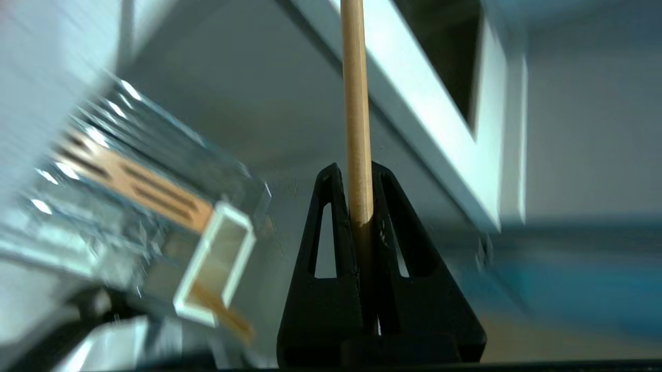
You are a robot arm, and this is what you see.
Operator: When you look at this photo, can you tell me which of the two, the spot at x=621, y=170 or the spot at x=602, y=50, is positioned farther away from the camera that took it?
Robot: spot at x=602, y=50
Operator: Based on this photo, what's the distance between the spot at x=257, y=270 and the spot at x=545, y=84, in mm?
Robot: 743
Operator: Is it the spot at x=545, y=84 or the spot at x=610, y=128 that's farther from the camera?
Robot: spot at x=545, y=84
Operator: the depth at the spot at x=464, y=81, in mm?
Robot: 714
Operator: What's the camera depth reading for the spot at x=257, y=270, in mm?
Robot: 615
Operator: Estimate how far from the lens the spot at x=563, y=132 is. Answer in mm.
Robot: 675
